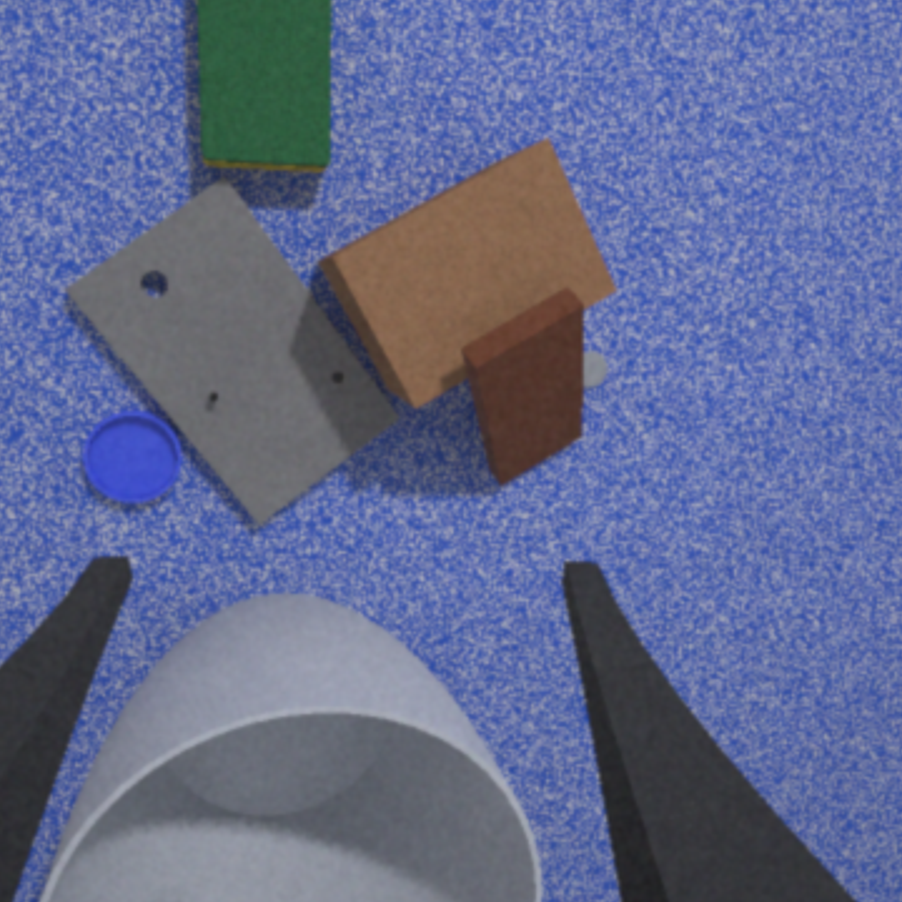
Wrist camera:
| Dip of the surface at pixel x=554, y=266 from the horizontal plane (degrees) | 0 |
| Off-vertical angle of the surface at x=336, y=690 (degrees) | 1 |
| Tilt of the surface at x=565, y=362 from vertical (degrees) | 45 |
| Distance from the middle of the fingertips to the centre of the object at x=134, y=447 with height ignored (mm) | 97 |
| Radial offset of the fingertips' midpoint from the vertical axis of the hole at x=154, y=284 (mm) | 76 |
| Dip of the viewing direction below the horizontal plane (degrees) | 71 |
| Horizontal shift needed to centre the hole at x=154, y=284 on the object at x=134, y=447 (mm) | 102 |
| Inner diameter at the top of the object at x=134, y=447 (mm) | 50 |
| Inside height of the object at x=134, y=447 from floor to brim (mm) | 8 |
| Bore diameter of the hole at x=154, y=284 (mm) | 15 |
